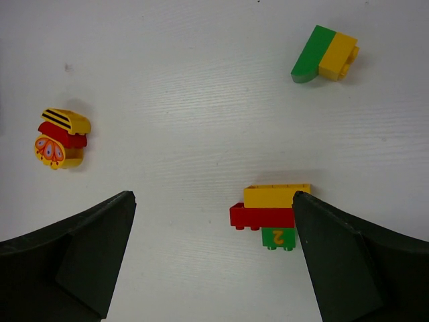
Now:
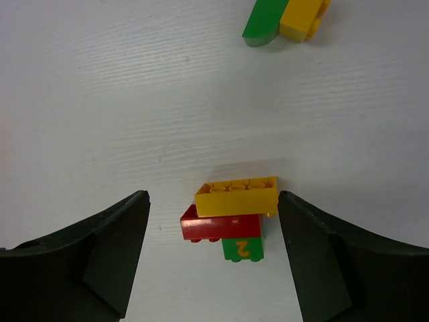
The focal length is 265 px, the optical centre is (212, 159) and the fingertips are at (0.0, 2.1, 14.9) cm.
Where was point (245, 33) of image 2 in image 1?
[293, 71]
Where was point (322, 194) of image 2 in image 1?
[348, 201]
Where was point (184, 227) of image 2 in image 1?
[231, 215]
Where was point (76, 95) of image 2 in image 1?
[161, 111]
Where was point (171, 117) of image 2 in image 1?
[230, 132]
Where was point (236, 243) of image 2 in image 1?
[273, 232]
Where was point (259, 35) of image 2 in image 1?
[303, 74]
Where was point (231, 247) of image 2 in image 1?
[268, 235]
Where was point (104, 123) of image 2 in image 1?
[177, 132]
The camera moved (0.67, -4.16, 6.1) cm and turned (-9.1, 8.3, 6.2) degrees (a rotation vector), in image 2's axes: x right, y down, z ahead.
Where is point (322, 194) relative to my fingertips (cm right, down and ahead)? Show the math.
In image 1: (348, 201)
Lens distortion: small
With the camera's turn undone = (348, 201) rotated by (9.1, -8.3, -6.2) degrees = (303, 145)
Disparity in y = 145 - 194 = -49 px
Pixels from centre = 145 - 159 = -14 px
Depth = (focal length * move down - pixels from centre * move ahead) / disparity = (265 * (-4.16) - (-14) * 6.1) / (-49) = (-1102.4 - (-85.4)) / (-49) = -1017 / (-49) = 20.8 cm
Right of the camera = (x - centre x) * depth / focal length = (322 - 212) * 20.8 / 265 = 8.6 cm
Down from the camera = (y - centre y) * depth / focal length = (194 - 159) * 20.8 / 265 = 2.7 cm
Offset = (right, down, depth) - fingertips = (8.6, 2.7, 20.8) - (0.0, 2.1, 14.9) = (8.6, 0.6, 5.9) cm
Would closing now pinch that exact spot? no
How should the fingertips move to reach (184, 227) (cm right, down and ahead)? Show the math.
In image 1: (231, 215)
Lens distortion: small
With the camera's turn undone = (231, 215) rotated by (9.1, -8.3, -6.2) degrees = (196, 172)
Disparity in y = 172 - 227 = -55 px
Pixels from centre = 172 - 159 = 13 px
Depth = (focal length * move down - pixels from centre * move ahead) / disparity = (265 * (-4.16) - 13 * 6.1) / (-55) = (-1102.4 - 79.3) / (-55) = -1181.7 / (-55) = 21.5 cm
Right of the camera = (x - centre x) * depth / focal length = (184 - 212) * 21.5 / 265 = -2.3 cm
Down from the camera = (y - centre y) * depth / focal length = (227 - 159) * 21.5 / 265 = 5.5 cm
Offset = (right, down, depth) - fingertips = (-2.3, 5.5, 21.5) - (0.0, 2.1, 14.9) = (-2.3, 3.4, 6.6) cm
Would closing now pinch that exact spot? no
